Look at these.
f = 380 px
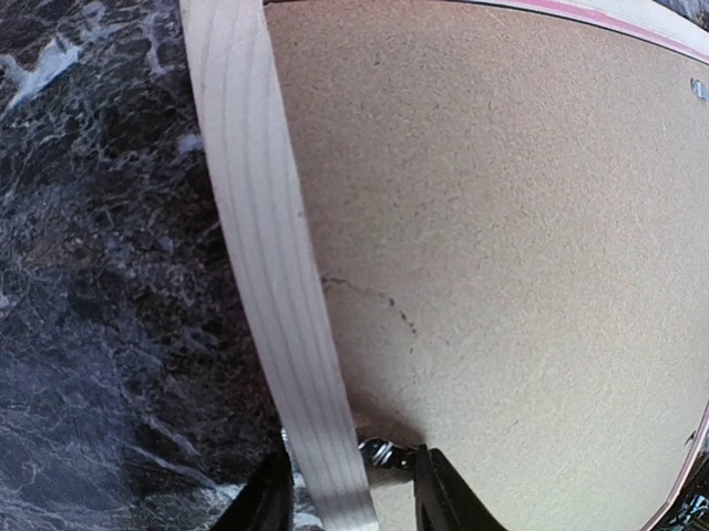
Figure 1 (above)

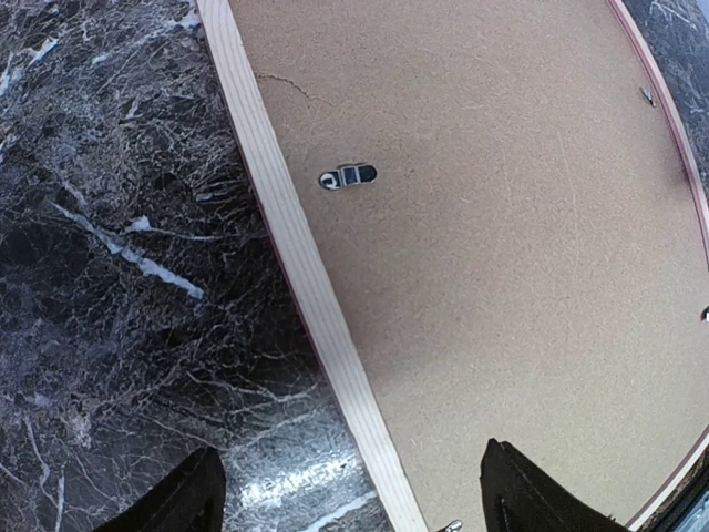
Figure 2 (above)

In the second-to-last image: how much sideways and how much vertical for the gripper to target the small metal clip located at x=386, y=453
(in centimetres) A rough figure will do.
right 1 centimetre; up 0 centimetres
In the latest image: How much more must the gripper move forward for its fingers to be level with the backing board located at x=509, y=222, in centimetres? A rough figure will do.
roughly 10 centimetres
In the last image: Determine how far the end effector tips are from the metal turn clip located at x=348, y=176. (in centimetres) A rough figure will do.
roughly 11 centimetres
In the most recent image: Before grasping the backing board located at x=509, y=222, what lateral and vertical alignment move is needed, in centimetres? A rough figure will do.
right 8 centimetres; up 4 centimetres
